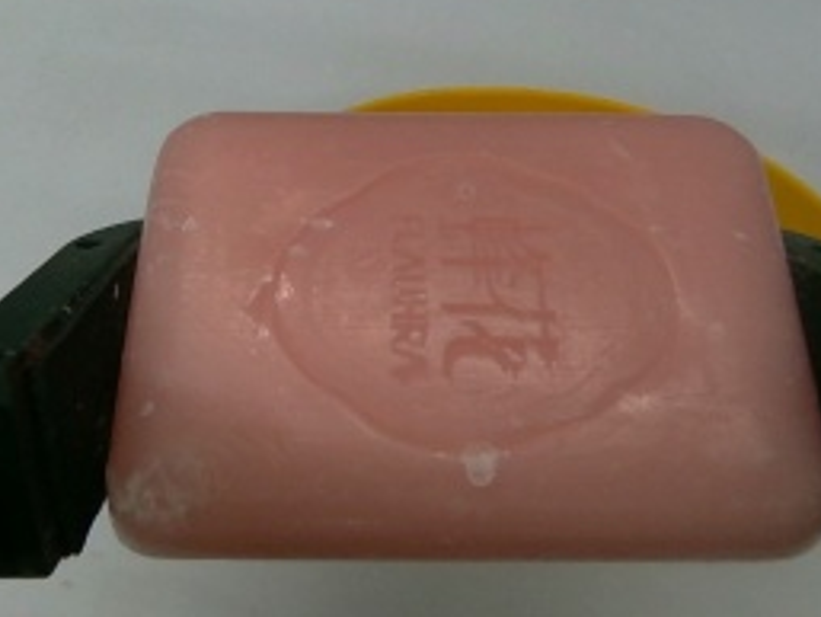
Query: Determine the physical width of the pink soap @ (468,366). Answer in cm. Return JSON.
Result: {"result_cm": 4.8}
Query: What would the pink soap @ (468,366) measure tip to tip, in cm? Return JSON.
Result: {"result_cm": 7.2}
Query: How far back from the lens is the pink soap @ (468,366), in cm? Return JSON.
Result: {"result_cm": 7.0}
